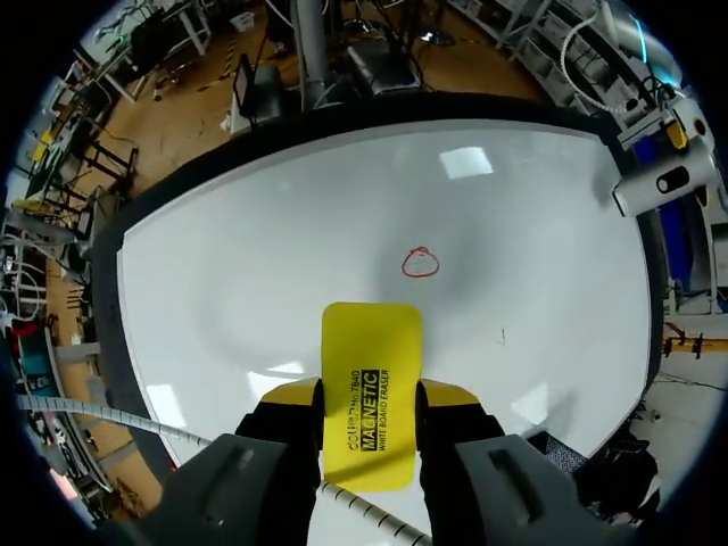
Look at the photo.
### Need to know the nearer one: the eraser at pixel 371,380 or point 432,287. Format: JSON
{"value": "eraser at pixel 371,380"}

### Not the pixel distance, the real one: how far is the eraser at pixel 371,380 from point 337,239 (inches)? Format: JSON
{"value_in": 5.5}

### Which sits further from the lens, point 337,438 or point 337,239? Format: JSON
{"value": "point 337,239"}

### i need the depth for point 375,192
Answer in inches. Format: JSON
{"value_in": 8.4}

### Camera distance of point 340,349 (inches)? Format: JSON
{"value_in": 4.0}

### How much distance separates the camera from point 379,414 (inches)? Format: JSON
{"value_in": 3.7}

